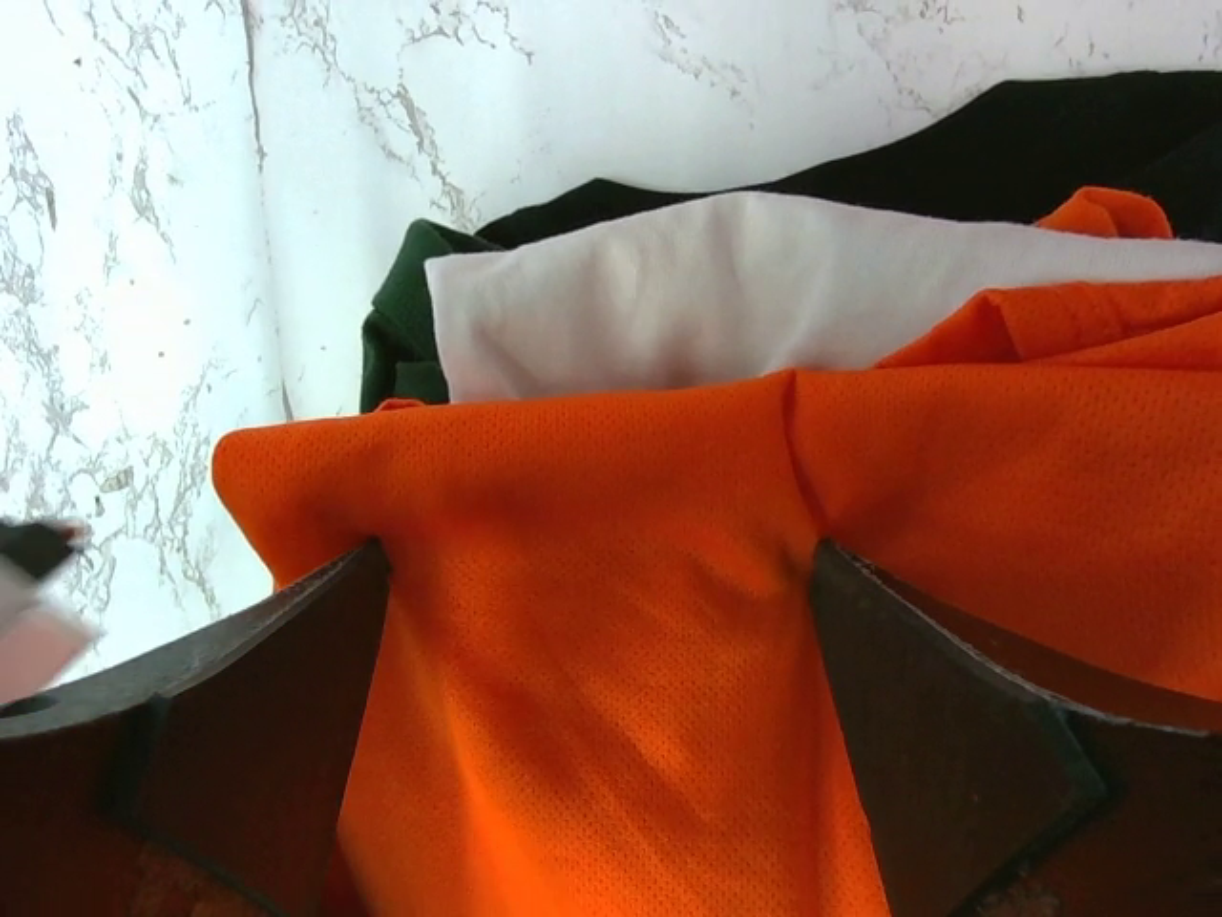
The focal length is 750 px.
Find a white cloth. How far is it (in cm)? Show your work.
Pixel: (749, 285)
Endpoints: (437, 318), (1181, 240)
Size in the image = √((1181 − 437)² + (318 − 240)²) = 748 px
Actual size ≈ 13.5 cm
Distance = focal length × actual size ÷ size in the image = 750 × 13.5 ÷ 748 = 13.5 cm
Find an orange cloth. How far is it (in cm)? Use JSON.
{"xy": [600, 734], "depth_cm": 14.2}
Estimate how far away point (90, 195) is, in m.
0.35
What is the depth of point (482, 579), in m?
0.14
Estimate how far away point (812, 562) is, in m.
0.14
